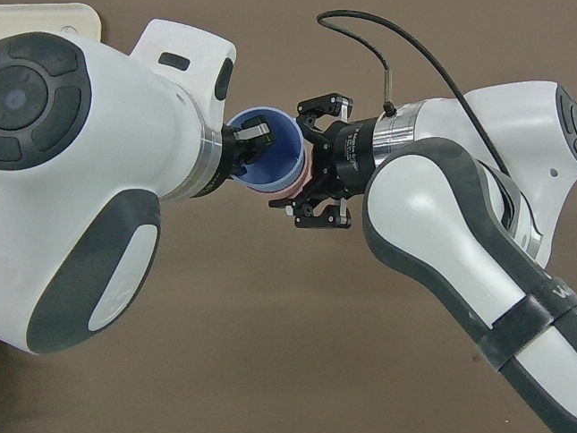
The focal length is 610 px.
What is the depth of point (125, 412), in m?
0.82
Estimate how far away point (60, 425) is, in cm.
81.4
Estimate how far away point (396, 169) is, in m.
0.43
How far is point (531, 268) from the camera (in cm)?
37.6
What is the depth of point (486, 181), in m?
0.43
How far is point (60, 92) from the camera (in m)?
0.28
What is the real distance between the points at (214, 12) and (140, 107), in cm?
61.8
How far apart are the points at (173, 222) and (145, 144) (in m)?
0.54
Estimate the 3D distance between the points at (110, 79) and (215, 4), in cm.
63.7
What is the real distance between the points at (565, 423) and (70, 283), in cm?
28.2
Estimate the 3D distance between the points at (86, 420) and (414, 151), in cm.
64.7
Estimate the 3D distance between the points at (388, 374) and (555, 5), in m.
0.58
